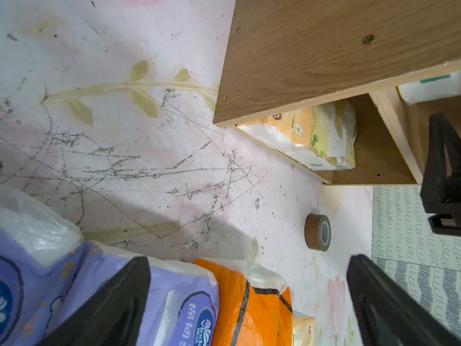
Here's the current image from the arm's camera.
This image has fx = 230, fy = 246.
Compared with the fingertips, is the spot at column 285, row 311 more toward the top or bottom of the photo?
bottom

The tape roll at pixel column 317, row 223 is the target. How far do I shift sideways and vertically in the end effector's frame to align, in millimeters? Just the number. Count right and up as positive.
[118, -209]

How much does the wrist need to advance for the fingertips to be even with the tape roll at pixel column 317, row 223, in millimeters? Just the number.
226

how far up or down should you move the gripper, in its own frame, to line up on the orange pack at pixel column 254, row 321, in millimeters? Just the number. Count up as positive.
-110

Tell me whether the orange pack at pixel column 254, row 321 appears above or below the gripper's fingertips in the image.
below

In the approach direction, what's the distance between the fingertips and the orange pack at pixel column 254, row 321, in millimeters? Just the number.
35

